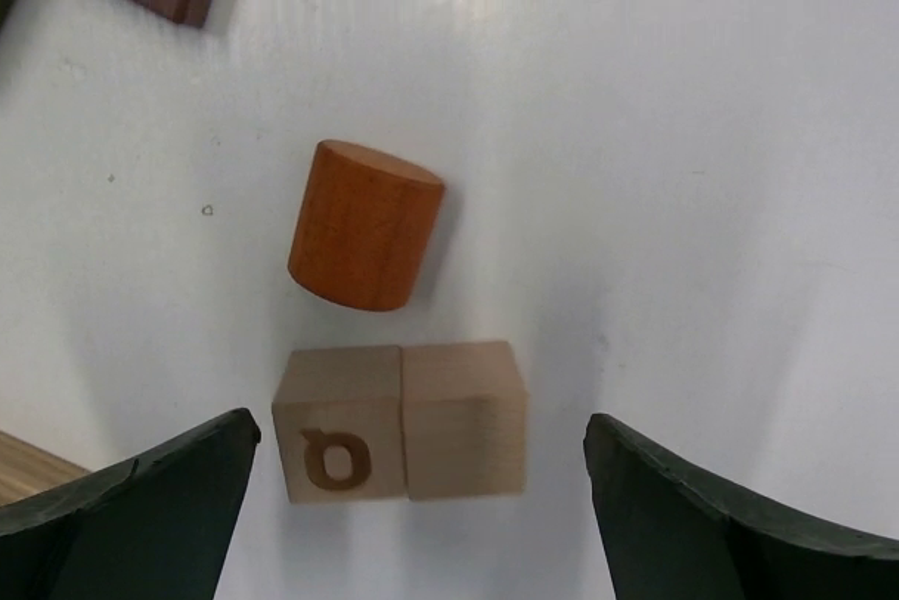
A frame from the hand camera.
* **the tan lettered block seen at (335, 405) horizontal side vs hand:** Left
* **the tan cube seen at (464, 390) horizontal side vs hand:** Right
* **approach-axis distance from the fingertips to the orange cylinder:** 0.6 inches
